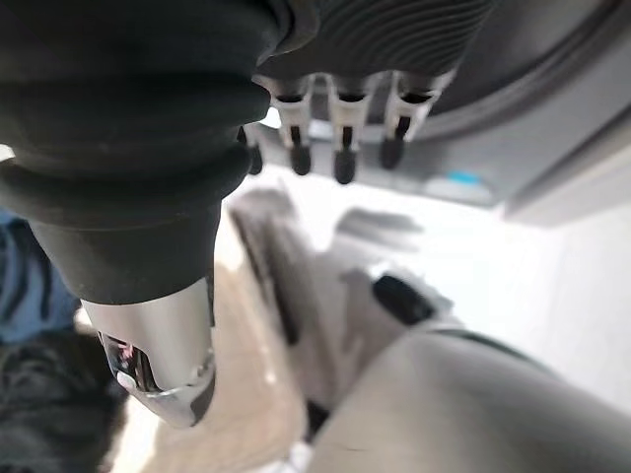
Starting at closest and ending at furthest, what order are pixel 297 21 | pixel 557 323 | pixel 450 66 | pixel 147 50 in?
pixel 147 50
pixel 297 21
pixel 450 66
pixel 557 323

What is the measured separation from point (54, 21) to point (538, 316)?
0.639 meters

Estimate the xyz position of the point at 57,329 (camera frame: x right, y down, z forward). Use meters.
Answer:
(-0.225, 0.072, 0.288)

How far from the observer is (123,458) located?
292 millimetres

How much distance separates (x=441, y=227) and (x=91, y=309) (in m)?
0.556

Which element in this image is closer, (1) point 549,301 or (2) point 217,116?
(2) point 217,116

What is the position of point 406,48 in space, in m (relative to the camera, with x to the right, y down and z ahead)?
(0.030, -0.057, 0.088)

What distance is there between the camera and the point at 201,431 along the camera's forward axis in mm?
301

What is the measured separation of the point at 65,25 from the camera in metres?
0.038

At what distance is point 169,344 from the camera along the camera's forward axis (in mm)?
82

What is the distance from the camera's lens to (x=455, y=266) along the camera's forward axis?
533 mm

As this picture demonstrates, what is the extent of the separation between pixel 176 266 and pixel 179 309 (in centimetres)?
1.4

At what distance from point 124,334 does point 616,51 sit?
0.295m

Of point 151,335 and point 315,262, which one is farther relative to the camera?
point 315,262

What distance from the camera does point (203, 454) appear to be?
288 mm

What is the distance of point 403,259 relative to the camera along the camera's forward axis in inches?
21.76

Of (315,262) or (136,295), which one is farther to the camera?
(315,262)

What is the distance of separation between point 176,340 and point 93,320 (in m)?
0.020

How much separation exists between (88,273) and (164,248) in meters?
0.016

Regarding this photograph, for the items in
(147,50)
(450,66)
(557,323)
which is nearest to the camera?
(147,50)

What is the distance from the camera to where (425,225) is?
1.801 feet

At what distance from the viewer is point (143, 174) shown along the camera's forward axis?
0.180 ft

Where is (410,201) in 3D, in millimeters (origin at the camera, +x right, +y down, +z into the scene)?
(198, -90, 560)
